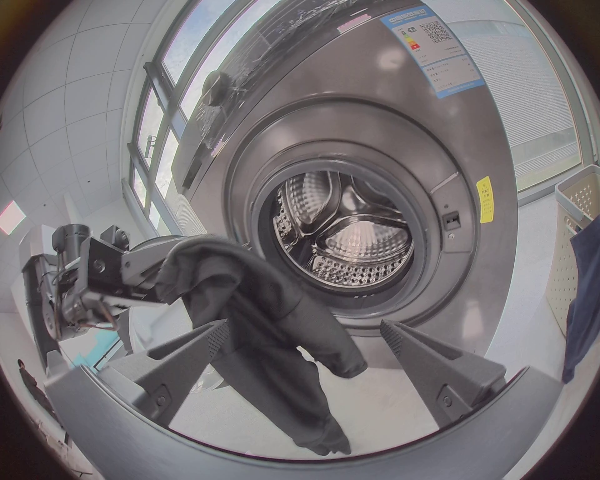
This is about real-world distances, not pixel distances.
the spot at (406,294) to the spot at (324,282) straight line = 0.218 metres
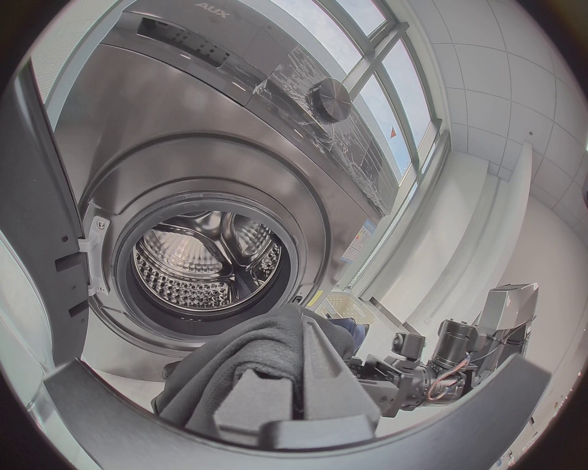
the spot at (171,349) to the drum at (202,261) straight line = 0.312 metres
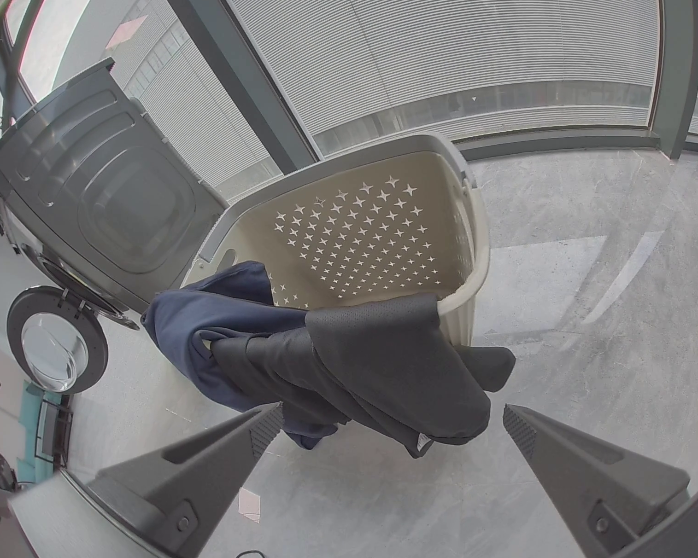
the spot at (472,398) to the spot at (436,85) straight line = 0.915 metres
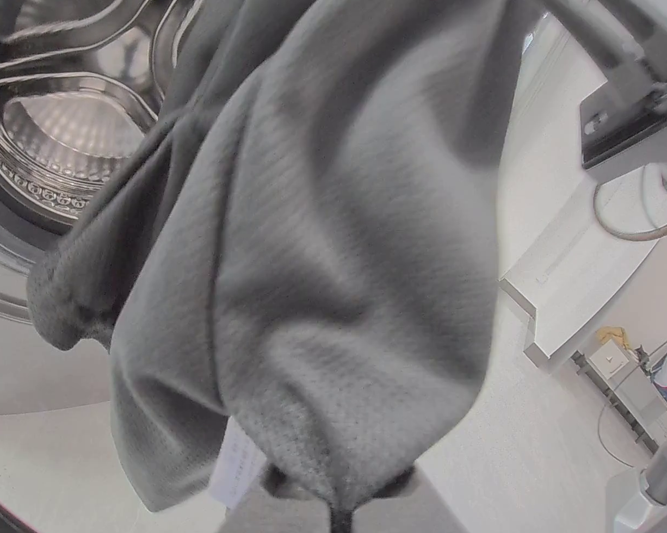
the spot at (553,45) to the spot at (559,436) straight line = 2.533 metres
